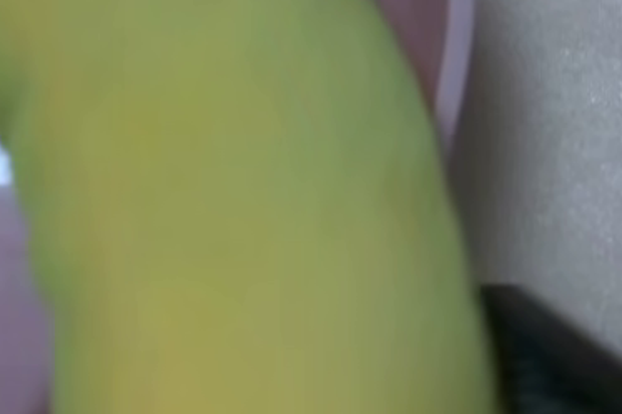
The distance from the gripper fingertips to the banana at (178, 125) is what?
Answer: 1.4 inches
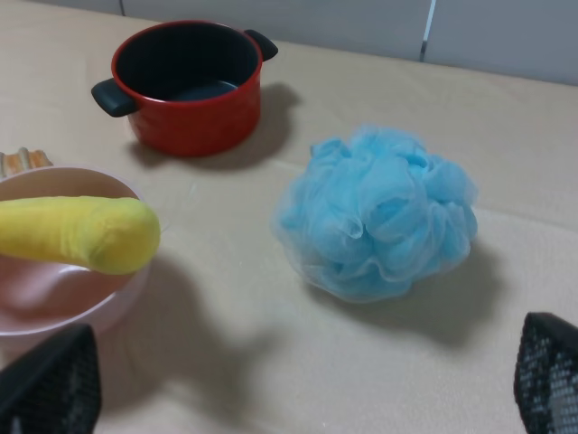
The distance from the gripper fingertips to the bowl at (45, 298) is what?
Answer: 14.6 inches
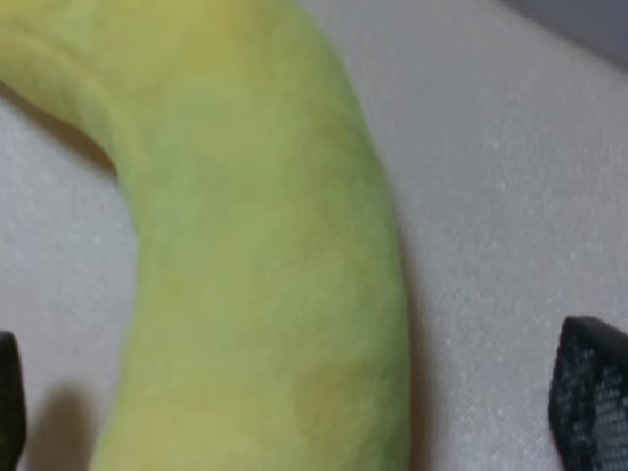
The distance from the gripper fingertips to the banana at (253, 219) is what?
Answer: 1.3 inches
